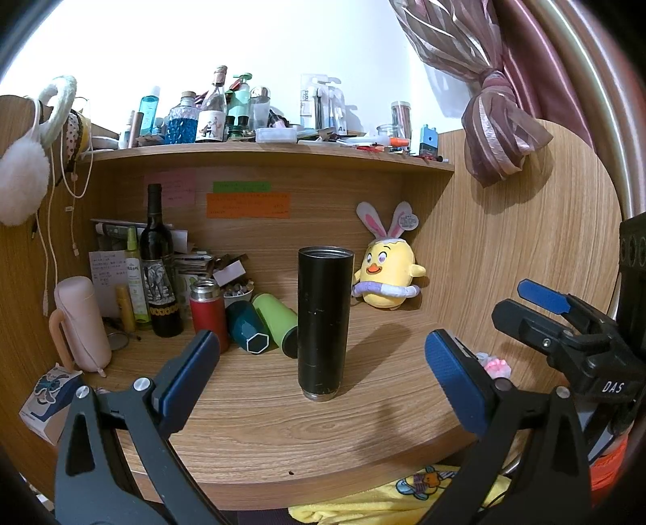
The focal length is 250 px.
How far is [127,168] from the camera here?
394 mm

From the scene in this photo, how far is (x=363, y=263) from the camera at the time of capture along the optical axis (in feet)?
2.12

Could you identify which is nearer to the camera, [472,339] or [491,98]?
[491,98]

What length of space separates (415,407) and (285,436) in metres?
0.18

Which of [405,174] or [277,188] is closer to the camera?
[277,188]

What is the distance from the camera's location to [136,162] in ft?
1.16

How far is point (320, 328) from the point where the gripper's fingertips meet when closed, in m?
0.15

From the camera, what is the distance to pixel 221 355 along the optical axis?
0.39 m

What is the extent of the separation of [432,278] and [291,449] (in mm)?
491

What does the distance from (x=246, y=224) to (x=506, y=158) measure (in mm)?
567

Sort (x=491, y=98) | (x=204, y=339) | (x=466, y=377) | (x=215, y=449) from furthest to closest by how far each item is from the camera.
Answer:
(x=491, y=98), (x=215, y=449), (x=204, y=339), (x=466, y=377)

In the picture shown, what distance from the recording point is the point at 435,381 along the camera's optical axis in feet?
1.12

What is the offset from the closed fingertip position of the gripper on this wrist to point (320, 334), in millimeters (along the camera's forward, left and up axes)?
(146, 1, -49)

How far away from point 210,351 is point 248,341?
0.32 meters

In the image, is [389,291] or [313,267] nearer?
[313,267]

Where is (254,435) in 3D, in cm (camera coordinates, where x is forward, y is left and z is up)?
(23.8, 8.2, -21.1)

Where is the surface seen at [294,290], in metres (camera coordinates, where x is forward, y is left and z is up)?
(0.672, 0.075, -0.080)

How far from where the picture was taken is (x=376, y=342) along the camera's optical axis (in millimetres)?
468

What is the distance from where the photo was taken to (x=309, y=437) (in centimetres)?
24.3

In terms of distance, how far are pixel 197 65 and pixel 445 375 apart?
775 millimetres

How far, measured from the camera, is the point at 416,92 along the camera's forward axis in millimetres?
604

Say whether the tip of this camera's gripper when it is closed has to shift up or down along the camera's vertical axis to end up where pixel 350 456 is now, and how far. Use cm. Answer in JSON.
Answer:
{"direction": "down", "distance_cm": 18.8}

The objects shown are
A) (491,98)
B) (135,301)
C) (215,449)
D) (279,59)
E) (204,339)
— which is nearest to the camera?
(204,339)

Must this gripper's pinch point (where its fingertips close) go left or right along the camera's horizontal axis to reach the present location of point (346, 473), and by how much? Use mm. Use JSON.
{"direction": "right", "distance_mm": 27}

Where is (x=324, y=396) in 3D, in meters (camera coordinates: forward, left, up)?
(0.303, -0.003, -0.185)

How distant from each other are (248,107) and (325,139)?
20.4 centimetres

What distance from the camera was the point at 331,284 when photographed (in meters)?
0.26
